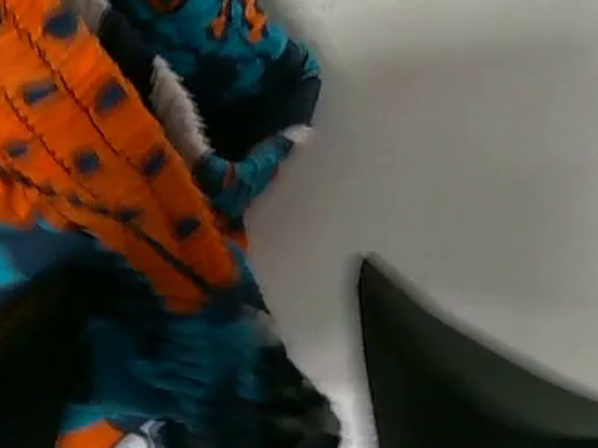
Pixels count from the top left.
Guess how far the point at (x=350, y=193) is from the lens.
1: 25.4 centimetres 2: 16.6 centimetres 3: 10.9 centimetres 4: 38.8 centimetres
-> 2
The point at (x=290, y=301) farther than the point at (x=549, y=157) by?
1: 3.8 centimetres 2: 2.1 centimetres 3: 1.2 centimetres 4: 0.7 centimetres
-> 1
Compute the norm of the vector from the point at (x=363, y=119) to the point at (x=533, y=106).
1: 3.4 centimetres 2: 1.8 centimetres
-> 1
Work out how far the point at (x=42, y=299) is from the camera's viewpoint.
1: 11.3 centimetres 2: 6.8 centimetres
-> 1
